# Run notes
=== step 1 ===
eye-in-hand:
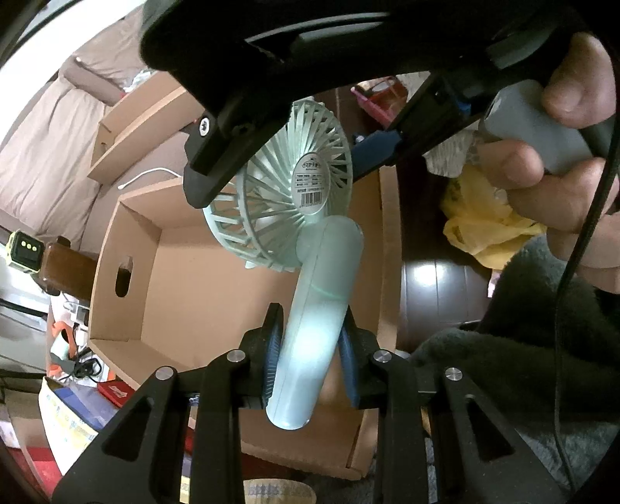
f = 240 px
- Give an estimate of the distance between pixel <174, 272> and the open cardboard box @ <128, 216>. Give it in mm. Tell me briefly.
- Just about 103 millimeters.
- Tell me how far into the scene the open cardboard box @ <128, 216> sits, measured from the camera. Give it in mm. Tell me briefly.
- Roughly 248 millimeters from the viewpoint.
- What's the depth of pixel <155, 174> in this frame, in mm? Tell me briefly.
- Estimated at 382 millimeters.
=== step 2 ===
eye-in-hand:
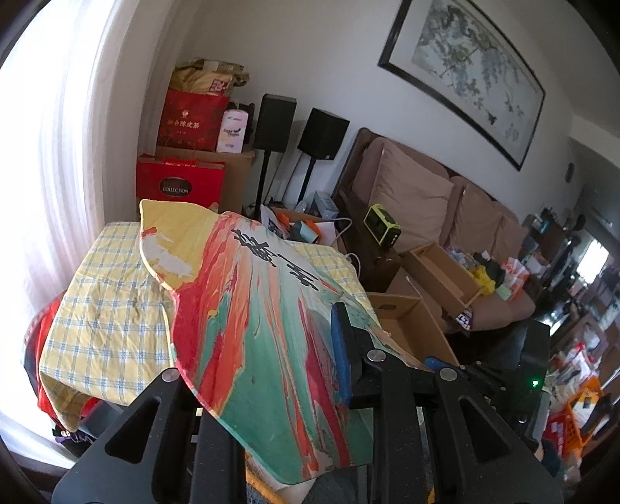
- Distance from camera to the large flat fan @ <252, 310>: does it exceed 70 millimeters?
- Yes
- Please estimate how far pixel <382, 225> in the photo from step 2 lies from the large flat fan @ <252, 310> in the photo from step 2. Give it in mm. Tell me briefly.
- About 722 millimeters apart.
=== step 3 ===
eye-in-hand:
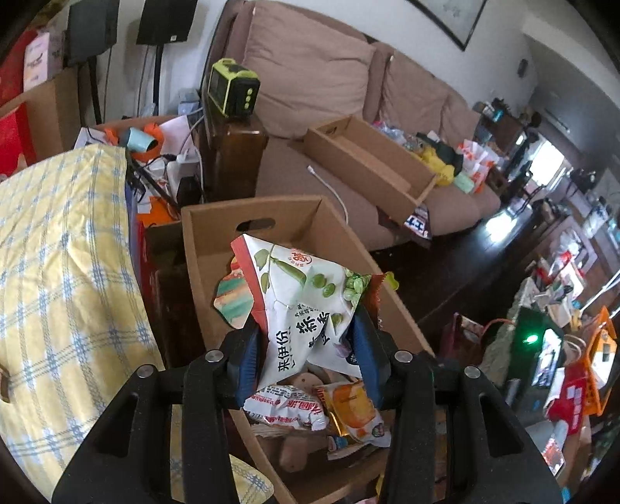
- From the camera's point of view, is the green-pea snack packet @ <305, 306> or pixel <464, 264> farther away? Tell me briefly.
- Pixel <464, 264> is more distant.
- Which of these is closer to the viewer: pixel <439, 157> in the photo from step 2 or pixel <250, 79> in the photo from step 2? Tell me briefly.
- Going with pixel <250, 79> in the photo from step 2.
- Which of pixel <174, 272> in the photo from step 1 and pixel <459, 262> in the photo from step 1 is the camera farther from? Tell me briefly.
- Pixel <459, 262> in the photo from step 1 is more distant.
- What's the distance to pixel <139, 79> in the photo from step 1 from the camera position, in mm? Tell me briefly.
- It's about 405 millimeters away.
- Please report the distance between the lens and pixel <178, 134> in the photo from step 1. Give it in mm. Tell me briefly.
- Its depth is about 404 millimeters.
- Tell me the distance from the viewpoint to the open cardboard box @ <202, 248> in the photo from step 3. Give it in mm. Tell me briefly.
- Around 361 millimeters.
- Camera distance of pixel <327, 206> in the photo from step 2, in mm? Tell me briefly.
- About 1161 millimeters from the camera.
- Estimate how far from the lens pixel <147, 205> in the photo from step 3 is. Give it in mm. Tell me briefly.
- About 418 millimeters from the camera.
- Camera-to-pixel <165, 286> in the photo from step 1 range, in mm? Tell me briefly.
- It's roughly 290 millimeters from the lens.
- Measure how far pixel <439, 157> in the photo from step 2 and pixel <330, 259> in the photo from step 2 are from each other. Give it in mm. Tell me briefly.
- They're about 1265 millimeters apart.
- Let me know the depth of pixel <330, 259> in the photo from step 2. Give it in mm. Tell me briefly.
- 580 millimeters.
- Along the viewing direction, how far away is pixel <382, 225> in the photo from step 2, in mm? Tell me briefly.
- Around 763 millimeters.
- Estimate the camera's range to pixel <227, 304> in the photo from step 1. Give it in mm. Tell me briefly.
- Pixel <227, 304> in the photo from step 1 sits about 260 millimeters away.
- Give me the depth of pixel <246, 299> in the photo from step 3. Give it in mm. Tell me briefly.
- About 350 millimeters from the camera.
